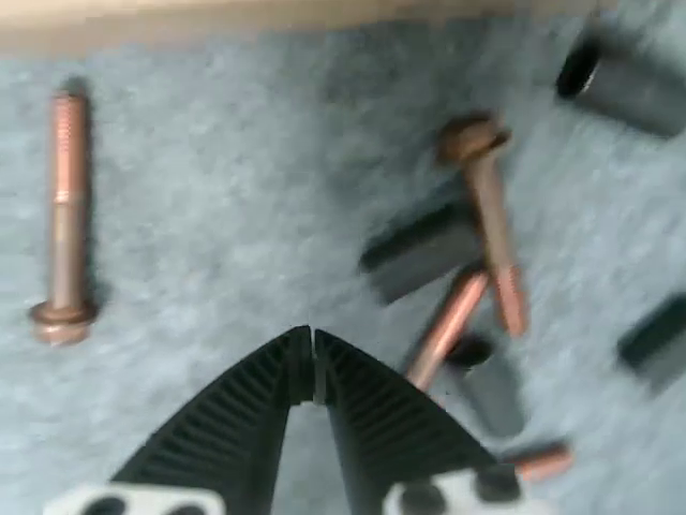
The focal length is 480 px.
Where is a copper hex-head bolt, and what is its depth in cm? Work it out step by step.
Location: (62, 319)
Edge pixels: (62, 90), (62, 343)
Size in the image = 343 - 90 = 253 px
True size ≈ 7.6 cm
Depth = focal length * true size / size in the image = 480 * 7.6 / 253 = 14.4 cm
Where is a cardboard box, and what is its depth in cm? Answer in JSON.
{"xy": [58, 26], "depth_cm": 13.5}
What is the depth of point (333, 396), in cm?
10.8
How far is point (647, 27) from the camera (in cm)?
14.0
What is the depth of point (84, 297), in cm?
15.8
